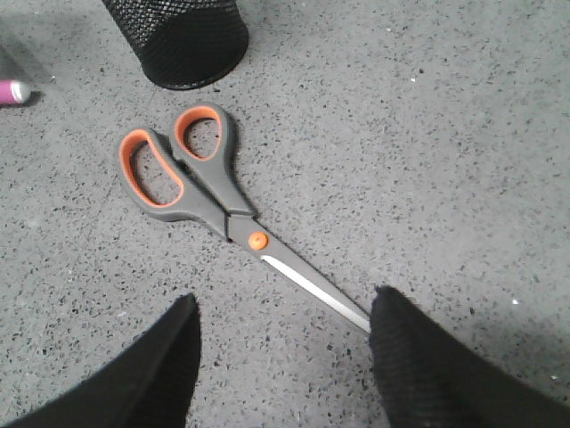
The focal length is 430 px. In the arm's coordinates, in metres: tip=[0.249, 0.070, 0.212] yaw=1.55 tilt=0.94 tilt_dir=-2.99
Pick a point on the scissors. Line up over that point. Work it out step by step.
Scissors: at (210, 198)
Going straight down, the gripper lands at: (340, 386)
Offset right in the image: about -0.064 m
Offset up in the image: about 0.104 m
Image right, in the arm's axes = (cos(yaw), sin(yaw)) = (cos(1.55), sin(1.55)) = (0.021, 1.000)
Image up, in the arm's axes = (-sin(yaw), cos(yaw)) = (-1.000, 0.021)
Move = offset right * image right + offset up * image up = -0.064 * (0.021, 1.000) + 0.104 * (-1.000, 0.021) = (-0.105, -0.062) m
Goal = tip + move = (0.249, 0.070) + (-0.105, -0.062) = (0.144, 0.008) m
Distance to move = sqrt((-0.105)^2 + (-0.062)^2) = 0.122 m
Lined up before moving (within 0.02 m)? 0.122 >= 0.02, so no
